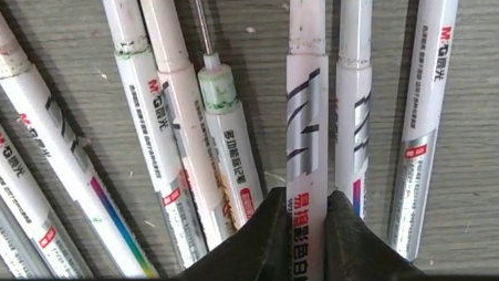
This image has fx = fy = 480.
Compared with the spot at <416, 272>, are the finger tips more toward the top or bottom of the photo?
top
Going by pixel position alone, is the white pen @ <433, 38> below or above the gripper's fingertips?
above
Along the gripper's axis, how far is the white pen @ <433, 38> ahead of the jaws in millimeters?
21
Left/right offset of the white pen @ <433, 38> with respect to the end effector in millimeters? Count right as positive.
+34
